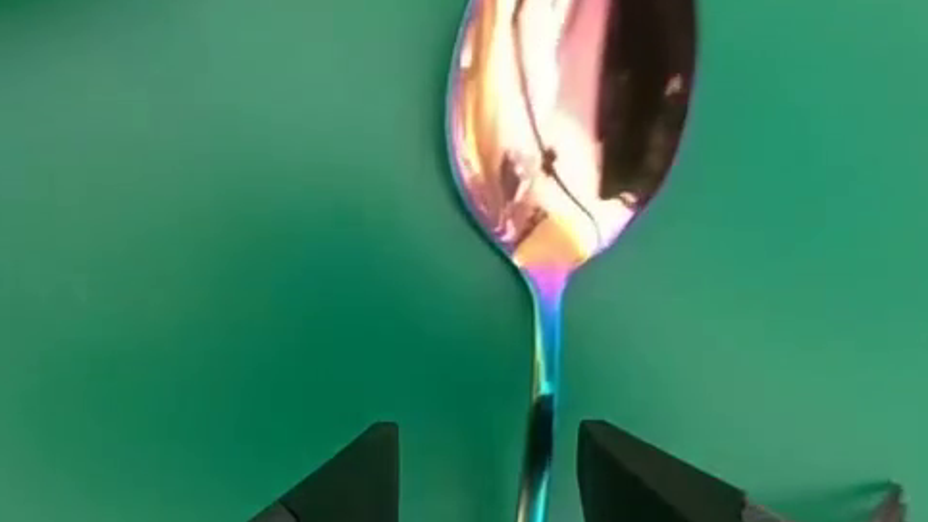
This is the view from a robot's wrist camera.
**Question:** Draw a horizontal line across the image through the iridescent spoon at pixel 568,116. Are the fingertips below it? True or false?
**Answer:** True

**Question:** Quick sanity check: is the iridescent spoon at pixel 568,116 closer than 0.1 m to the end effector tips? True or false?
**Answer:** True

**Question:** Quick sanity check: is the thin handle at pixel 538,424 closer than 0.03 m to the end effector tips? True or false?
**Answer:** True

